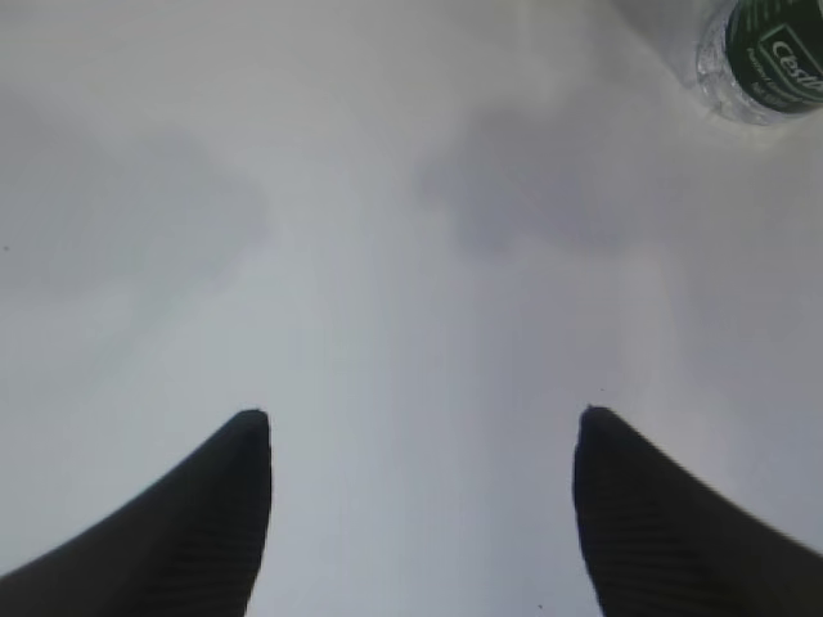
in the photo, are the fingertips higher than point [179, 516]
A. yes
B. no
A. yes
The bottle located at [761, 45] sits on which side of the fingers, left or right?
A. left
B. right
B. right
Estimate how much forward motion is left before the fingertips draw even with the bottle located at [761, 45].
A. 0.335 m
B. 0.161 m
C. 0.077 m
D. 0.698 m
B. 0.161 m
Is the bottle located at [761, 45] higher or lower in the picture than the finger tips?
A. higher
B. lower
A. higher
